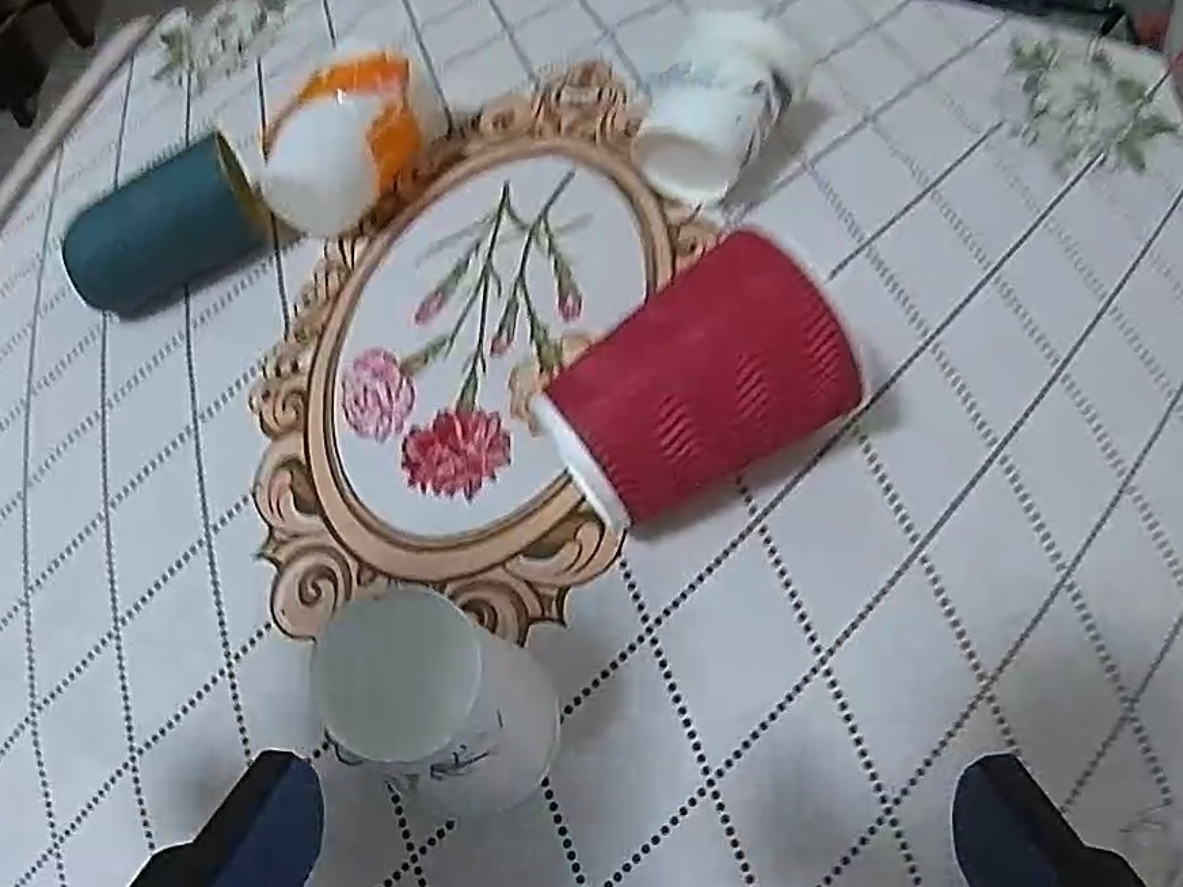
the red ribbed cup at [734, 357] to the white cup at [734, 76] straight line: 18.4 cm
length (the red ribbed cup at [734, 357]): 11.0 cm
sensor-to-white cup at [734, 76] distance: 37.0 cm
